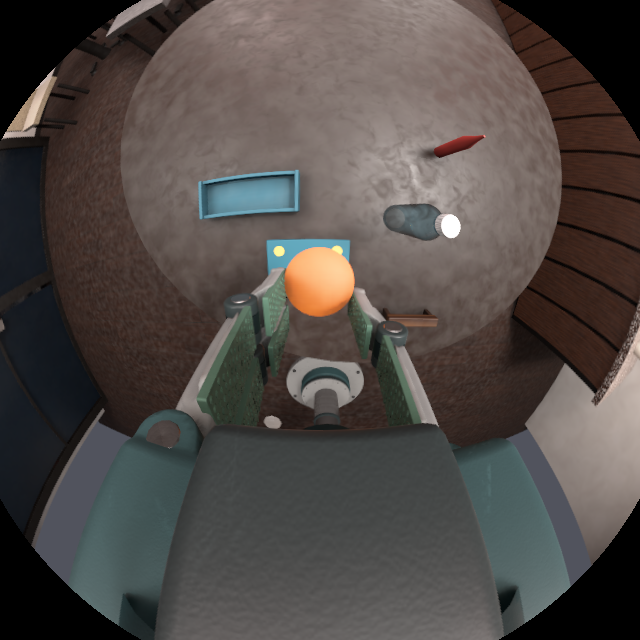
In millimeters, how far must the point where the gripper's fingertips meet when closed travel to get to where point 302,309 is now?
13

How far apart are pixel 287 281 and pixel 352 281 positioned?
51mm

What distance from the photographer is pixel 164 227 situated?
0.37m

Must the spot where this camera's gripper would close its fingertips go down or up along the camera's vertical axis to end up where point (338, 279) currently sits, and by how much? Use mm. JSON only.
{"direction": "up", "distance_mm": 25}

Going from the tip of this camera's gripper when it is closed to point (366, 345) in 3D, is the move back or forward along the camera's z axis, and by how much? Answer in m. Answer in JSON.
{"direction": "back", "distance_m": 0.038}

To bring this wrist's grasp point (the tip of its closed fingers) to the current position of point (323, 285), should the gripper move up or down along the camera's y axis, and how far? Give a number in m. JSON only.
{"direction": "up", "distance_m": 0.020}

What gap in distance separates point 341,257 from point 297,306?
0.05m

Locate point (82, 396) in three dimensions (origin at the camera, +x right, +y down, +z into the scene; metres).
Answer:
(-2.957, 0.953, 1.466)

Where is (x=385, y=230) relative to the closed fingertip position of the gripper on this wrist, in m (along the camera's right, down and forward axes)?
(0.129, -0.168, 0.218)

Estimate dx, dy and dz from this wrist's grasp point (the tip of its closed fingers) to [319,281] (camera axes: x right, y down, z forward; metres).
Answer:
(0.001, -0.023, -0.007)

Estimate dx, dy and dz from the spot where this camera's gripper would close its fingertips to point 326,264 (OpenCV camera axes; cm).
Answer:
(0.6, -3.6, -1.1)

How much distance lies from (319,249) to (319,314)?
0.172 ft

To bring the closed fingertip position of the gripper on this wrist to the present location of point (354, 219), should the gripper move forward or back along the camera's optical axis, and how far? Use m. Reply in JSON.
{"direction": "forward", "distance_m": 0.209}

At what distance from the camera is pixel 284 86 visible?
0.25 metres

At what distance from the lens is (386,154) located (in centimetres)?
32.2

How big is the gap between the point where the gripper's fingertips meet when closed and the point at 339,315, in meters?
0.31

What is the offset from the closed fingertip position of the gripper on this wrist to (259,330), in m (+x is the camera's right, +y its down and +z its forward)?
(-0.034, 0.012, -0.050)

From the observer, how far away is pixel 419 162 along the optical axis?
0.33m

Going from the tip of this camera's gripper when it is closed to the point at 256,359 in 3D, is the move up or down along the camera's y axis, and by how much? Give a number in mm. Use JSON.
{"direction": "down", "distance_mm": 30}

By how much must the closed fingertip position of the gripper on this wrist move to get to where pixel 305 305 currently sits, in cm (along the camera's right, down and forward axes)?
(-1.0, -0.5, -0.1)
